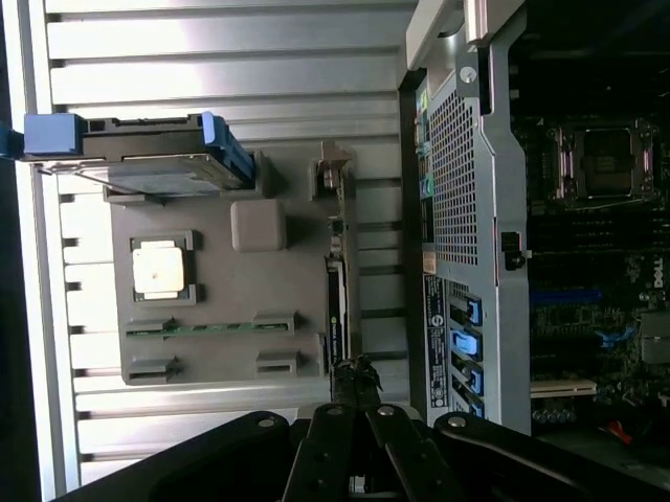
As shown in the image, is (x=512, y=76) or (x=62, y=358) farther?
(x=62, y=358)

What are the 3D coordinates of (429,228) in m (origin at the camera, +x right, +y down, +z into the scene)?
(0.078, -0.022, 0.335)

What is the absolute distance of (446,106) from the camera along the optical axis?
0.28 meters

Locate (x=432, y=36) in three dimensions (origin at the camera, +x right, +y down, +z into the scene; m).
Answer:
(0.064, -0.143, 0.266)

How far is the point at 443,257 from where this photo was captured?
301 millimetres

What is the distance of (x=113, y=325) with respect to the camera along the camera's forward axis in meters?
0.38

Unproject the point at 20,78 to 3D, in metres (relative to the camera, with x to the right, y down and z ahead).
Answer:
(-0.280, -0.158, 0.364)

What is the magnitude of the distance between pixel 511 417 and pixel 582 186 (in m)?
0.24

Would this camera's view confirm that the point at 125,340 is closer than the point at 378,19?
Yes

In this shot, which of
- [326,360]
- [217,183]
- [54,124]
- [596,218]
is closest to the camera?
[54,124]

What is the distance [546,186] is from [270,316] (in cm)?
26.8

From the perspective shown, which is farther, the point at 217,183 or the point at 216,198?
the point at 216,198

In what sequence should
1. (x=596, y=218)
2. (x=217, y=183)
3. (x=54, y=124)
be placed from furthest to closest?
(x=596, y=218), (x=217, y=183), (x=54, y=124)

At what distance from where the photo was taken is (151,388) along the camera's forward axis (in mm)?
378

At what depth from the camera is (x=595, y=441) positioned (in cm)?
34.6

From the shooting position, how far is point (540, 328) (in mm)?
366

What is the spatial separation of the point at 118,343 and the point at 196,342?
70mm

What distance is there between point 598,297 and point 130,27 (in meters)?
0.48

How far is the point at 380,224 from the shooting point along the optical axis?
14.87 inches

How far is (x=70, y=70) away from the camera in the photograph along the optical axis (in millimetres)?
368

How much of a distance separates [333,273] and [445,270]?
0.08 m

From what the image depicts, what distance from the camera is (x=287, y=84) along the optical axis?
1.216 ft

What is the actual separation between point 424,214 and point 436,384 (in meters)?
0.15
